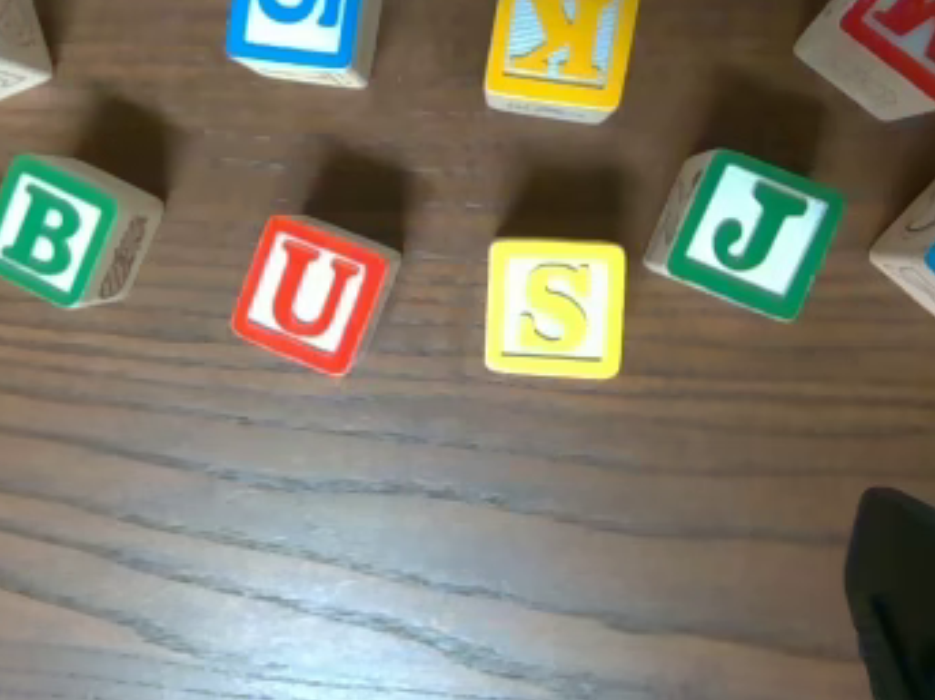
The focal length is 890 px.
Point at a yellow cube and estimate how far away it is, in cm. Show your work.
Position in the image: (557, 279)
Endpoints: (490, 305), (623, 312)
Span in pixels = √((623 − 490)² + (312 − 305)²) = 133 px
True span ≈ 2.9 cm
Distance from the camera = focal length × true span ÷ span in pixels = 890 × 2.9 ÷ 133 = 19.4 cm
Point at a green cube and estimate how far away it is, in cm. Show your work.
Position in the image: (750, 219)
Endpoints: (720, 295), (771, 165)
Span in pixels = √((771 − 720)² + (295 − 165)²) = 140 px
True span ≈ 3.0 cm
Distance from the camera = focal length × true span ÷ span in pixels = 890 × 3.0 ÷ 140 = 19.1 cm
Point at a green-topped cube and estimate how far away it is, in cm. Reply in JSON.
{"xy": [72, 221], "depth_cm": 21.3}
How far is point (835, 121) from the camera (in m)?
0.215
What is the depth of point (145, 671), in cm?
25.0
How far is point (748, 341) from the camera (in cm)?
22.1
